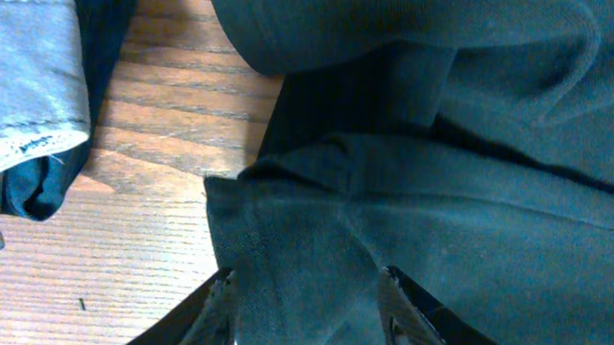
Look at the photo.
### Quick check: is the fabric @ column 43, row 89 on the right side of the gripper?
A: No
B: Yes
A

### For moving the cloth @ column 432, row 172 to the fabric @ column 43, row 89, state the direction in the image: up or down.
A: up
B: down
A

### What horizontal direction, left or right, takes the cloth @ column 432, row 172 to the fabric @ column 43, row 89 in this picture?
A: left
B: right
A

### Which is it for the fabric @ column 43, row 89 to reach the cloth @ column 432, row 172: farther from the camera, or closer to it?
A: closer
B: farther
B

